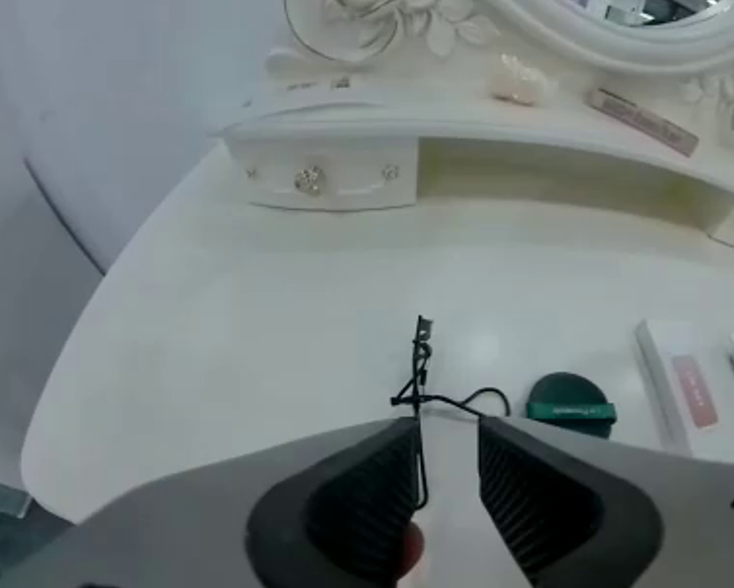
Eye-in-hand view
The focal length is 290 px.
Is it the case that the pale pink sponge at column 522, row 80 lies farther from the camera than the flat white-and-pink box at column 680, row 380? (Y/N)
Y
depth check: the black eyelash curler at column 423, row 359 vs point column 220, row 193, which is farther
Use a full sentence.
Given the black eyelash curler at column 423, row 359 and point column 220, row 193, the farther one from the lens is point column 220, row 193.
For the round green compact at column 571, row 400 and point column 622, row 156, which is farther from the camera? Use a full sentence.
Between point column 622, row 156 and the round green compact at column 571, row 400, the one that lies farther from the camera is point column 622, row 156.
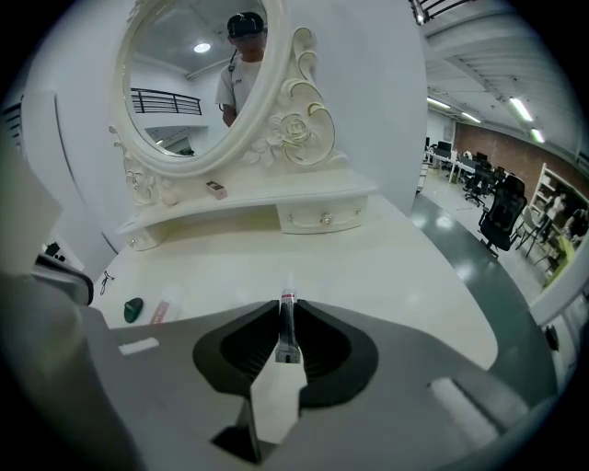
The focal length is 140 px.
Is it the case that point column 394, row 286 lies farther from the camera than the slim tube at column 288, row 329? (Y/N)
Y
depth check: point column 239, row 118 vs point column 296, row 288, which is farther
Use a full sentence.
Given point column 239, row 118 and point column 296, row 288, the farther one from the lens is point column 239, row 118.
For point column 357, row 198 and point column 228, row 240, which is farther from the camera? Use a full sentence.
Between point column 228, row 240 and point column 357, row 198, the one that lies farther from the camera is point column 228, row 240.
